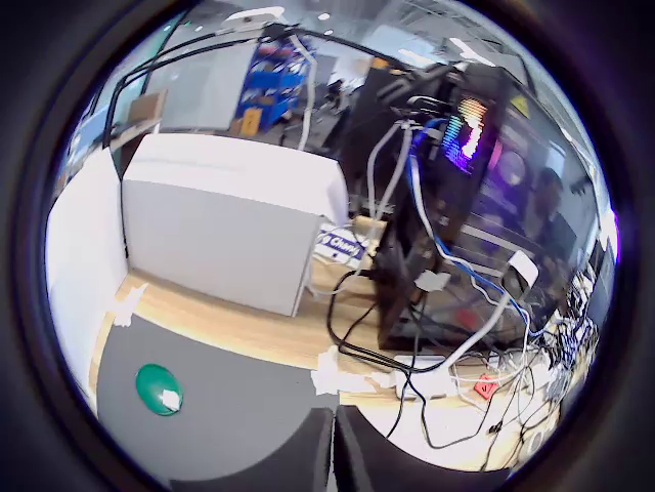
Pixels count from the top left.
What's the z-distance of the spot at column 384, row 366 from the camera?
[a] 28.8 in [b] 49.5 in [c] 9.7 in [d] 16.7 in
d
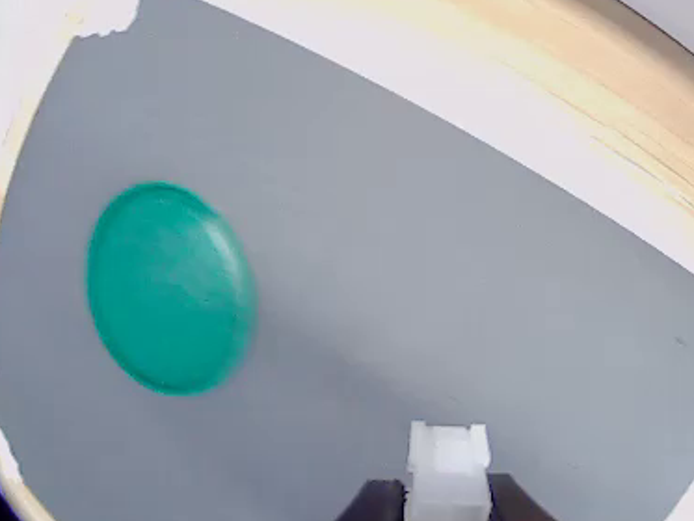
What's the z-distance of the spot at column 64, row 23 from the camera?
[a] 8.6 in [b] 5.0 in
a
